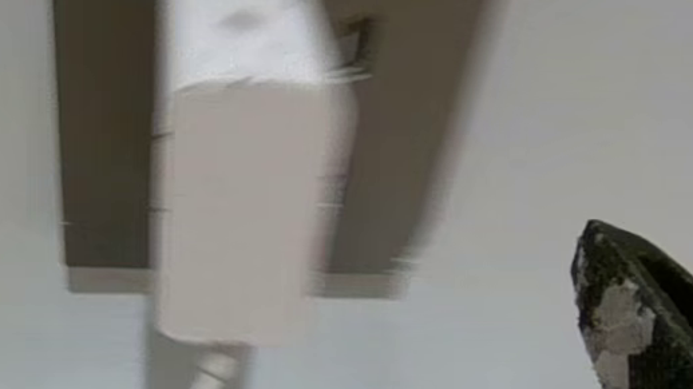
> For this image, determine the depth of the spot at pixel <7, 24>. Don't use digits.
one hundred seventy-seven millimetres
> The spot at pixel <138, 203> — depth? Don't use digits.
one hundred ninety-six millimetres
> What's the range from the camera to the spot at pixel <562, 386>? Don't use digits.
two hundred fifty-six millimetres
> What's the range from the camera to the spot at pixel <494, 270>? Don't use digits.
two hundred thirty millimetres
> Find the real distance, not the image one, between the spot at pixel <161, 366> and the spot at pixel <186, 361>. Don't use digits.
seven millimetres
